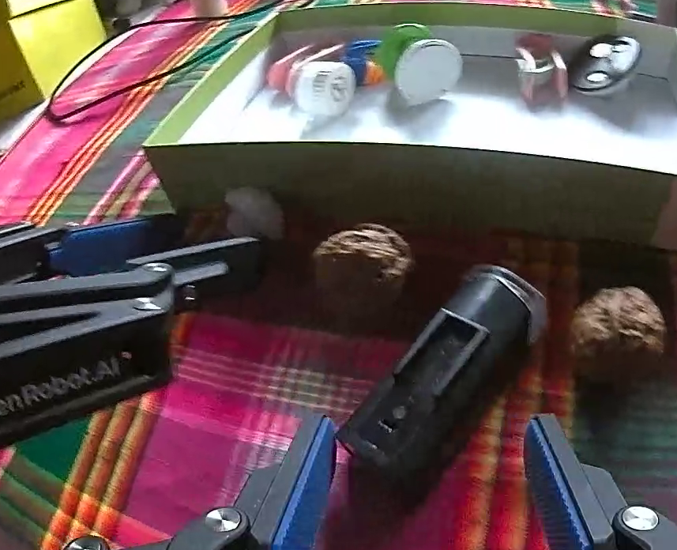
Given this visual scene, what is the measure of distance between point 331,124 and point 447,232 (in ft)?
0.310

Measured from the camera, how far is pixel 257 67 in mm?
265

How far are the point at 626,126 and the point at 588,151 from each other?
0.034 meters

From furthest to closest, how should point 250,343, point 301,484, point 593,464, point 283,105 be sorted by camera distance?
point 283,105 > point 250,343 > point 593,464 > point 301,484

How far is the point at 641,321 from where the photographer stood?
0.112 m

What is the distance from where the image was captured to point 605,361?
0.115 meters

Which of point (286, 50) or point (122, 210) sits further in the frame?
point (286, 50)

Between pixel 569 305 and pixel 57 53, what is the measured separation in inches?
20.29

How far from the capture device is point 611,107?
20.7cm

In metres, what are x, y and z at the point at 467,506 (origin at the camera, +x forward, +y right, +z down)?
(0.114, 0.032, 0.061)

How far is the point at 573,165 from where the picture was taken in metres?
0.137

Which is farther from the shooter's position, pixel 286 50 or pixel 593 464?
pixel 286 50

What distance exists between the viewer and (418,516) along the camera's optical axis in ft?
0.379

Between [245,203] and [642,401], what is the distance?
0.152m

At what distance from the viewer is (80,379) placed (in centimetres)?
8.6

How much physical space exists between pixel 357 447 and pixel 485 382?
39mm

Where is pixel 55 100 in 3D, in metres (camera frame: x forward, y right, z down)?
(0.378, -0.269, -0.161)

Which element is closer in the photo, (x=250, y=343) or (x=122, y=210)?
(x=250, y=343)

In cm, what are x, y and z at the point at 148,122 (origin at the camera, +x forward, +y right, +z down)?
(29.0, -12.6, -9.8)

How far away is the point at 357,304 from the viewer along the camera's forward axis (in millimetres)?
151

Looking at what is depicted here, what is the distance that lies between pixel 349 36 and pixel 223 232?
0.155m

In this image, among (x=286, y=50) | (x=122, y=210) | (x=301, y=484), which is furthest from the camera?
(x=286, y=50)

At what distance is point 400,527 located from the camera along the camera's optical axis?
11.5 centimetres
